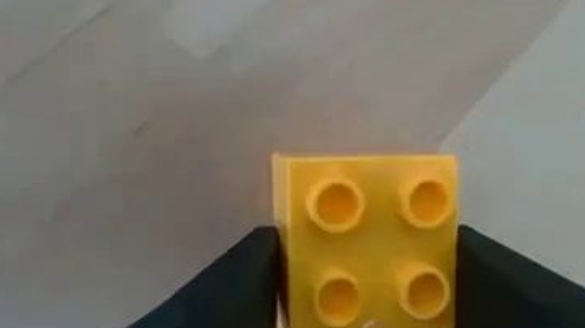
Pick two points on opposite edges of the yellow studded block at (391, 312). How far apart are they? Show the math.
Actual size ≈ 3.0 cm
Endpoints: (281, 312), (451, 312)
Size in the image = 451 - 281 = 170 px
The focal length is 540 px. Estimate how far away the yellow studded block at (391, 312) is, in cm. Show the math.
Distance = focal length × actual size / size in the image = 540 × 3.0 / 170 = 9.5 cm
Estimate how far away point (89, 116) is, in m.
0.104
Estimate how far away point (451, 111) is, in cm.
11.8
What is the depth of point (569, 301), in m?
0.075
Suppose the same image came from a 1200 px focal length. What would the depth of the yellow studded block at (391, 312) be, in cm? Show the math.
Distance = focal length × actual size / size in the image = 1200 × 3.0 / 170 = 21.2 cm
